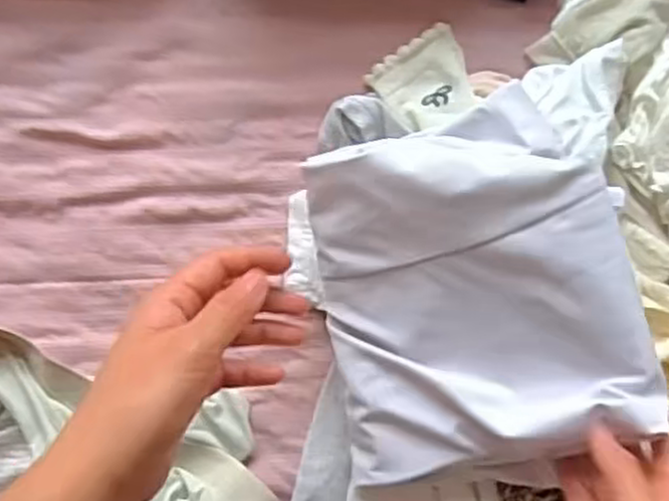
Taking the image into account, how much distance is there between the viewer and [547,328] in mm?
440

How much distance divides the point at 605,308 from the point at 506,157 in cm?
10.5

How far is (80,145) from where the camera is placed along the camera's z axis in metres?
0.523

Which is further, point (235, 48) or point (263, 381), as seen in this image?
point (235, 48)

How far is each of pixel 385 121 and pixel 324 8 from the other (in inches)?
3.86

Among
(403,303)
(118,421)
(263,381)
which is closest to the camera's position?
(118,421)

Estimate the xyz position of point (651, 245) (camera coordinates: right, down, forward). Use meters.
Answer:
(0.227, -0.004, 0.521)

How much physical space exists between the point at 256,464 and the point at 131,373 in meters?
0.227

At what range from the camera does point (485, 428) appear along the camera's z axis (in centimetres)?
45.3

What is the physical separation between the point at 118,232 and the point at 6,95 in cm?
11.7

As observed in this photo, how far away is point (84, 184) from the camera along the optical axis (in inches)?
20.71

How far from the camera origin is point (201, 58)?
52.8cm

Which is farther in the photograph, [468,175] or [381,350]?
[381,350]

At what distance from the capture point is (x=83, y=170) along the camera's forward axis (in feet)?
1.724

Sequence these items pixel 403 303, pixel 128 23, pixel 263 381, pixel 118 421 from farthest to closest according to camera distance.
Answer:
pixel 128 23 → pixel 403 303 → pixel 263 381 → pixel 118 421

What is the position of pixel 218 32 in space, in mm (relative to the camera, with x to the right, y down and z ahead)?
(-81, -154, 529)

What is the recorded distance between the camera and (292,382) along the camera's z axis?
0.534 m

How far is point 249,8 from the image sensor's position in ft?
1.744

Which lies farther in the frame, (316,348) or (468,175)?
(316,348)

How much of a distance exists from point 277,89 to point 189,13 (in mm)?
80

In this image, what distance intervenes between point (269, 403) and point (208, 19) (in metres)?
0.272

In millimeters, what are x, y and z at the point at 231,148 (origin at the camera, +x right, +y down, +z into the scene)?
(-71, -71, 525)

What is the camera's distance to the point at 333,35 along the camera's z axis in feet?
1.770
